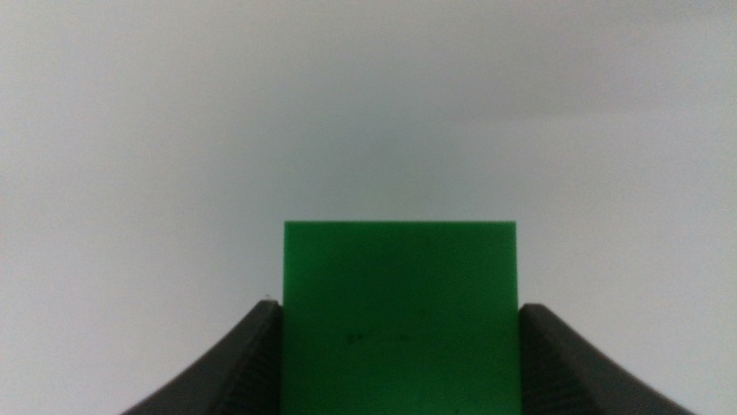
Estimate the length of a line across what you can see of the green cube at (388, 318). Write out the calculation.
Real size ≈ 5.2 cm
Opposite edges: (283, 318), (516, 318)
Size in the image = 516 - 283 = 233 px
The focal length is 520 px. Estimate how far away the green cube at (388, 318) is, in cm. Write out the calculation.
Depth = focal length · real size / size in the image = 520 · 5.2 / 233 = 11.6 cm
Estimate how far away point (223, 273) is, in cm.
27.8
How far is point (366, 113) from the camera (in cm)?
29.4
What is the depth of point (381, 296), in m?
0.12
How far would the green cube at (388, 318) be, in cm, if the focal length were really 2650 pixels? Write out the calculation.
Depth = focal length · real size / size in the image = 2650 · 5.2 / 233 = 59.1 cm
